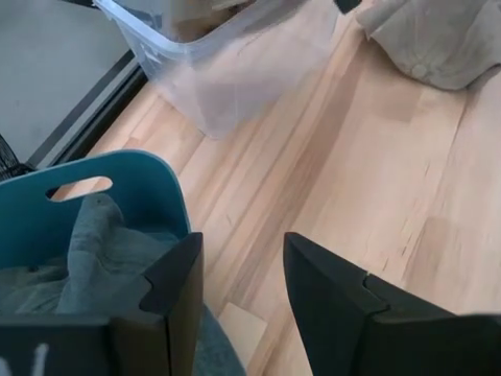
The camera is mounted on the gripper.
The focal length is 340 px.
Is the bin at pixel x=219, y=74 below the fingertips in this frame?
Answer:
no
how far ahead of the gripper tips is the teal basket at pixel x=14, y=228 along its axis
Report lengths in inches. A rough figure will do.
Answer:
7 inches
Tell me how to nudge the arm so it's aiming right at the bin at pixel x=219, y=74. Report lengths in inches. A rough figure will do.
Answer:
left: 0 inches, then up: 2 inches
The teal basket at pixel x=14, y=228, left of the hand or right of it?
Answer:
left
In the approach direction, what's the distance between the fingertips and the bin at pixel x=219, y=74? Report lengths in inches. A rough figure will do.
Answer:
10 inches
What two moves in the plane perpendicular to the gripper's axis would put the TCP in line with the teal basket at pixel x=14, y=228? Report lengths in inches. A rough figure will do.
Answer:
left: 7 inches, then down: 3 inches
